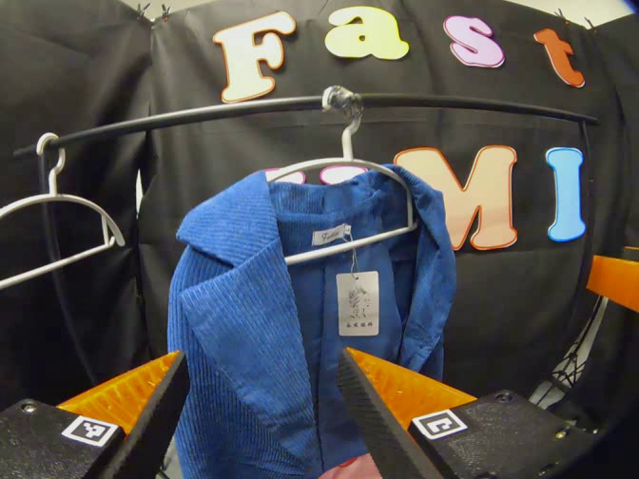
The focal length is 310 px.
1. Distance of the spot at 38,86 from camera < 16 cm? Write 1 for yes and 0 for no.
0
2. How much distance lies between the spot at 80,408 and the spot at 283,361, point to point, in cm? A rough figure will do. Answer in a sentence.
A straight line from the spot at 80,408 to the spot at 283,361 would be 14 cm long.
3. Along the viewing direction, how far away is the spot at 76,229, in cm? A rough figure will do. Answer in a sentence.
The distance between the lens and the spot at 76,229 is 56 cm.
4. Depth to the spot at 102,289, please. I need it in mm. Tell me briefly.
The spot at 102,289 sits 671 mm from the camera.
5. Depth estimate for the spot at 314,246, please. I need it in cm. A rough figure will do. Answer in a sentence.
Seen from the camera, the spot at 314,246 lies at a depth of 29 cm.
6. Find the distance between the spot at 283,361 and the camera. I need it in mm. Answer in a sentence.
From where the picture was taken, the spot at 283,361 is about 191 mm away.
